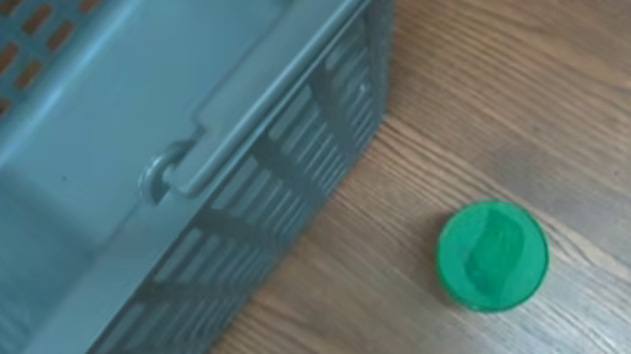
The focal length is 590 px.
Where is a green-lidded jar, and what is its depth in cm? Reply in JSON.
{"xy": [493, 242], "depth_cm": 34.9}
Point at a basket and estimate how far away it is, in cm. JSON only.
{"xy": [93, 62], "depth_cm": 44.5}
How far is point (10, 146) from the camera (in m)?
0.433
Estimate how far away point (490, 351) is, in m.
0.418
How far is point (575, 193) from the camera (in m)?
0.431
